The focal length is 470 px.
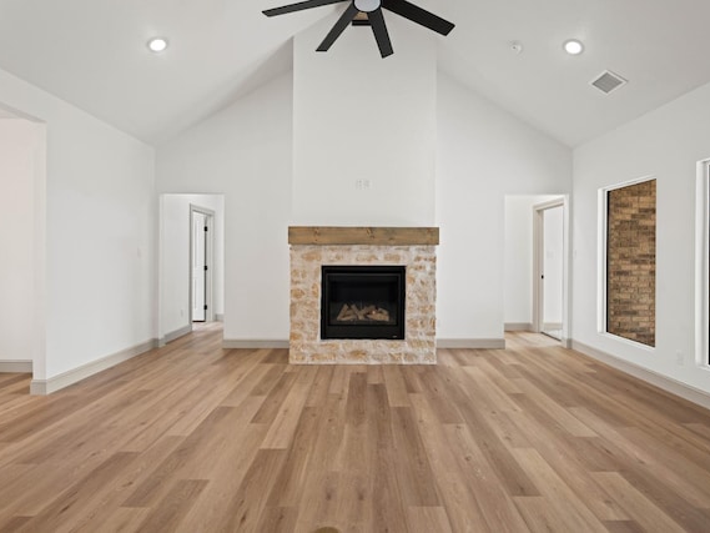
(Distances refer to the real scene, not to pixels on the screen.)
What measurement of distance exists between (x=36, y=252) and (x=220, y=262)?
16.1 feet

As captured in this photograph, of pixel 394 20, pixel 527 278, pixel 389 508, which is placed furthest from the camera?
pixel 527 278

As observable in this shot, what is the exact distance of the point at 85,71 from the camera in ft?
13.1

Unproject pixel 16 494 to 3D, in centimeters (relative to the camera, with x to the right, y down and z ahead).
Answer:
(-163, 110, 233)

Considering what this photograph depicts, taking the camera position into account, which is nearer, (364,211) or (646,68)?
(646,68)

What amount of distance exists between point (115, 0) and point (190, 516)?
339 cm

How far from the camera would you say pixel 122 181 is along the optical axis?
5.37 meters

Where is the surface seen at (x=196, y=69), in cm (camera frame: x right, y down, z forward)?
(-157, -196, 476)

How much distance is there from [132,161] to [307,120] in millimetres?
2118

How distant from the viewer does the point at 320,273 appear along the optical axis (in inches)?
207

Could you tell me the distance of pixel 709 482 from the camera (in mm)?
2384

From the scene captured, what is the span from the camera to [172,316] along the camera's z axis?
6.74 metres

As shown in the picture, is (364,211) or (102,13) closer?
(102,13)

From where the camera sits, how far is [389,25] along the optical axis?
530 cm

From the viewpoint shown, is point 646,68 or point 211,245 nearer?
point 646,68

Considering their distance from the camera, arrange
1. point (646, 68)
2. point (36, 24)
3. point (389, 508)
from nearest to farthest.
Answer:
point (389, 508) → point (36, 24) → point (646, 68)

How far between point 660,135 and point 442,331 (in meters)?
3.21

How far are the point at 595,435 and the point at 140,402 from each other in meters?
3.36

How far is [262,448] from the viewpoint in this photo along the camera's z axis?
2855 mm

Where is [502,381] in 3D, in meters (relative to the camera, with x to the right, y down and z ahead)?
(1.39, 1.08, 4.44)

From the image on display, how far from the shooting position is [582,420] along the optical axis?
3340 millimetres

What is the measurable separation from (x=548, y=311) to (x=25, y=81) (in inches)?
279

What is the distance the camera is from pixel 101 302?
488 cm
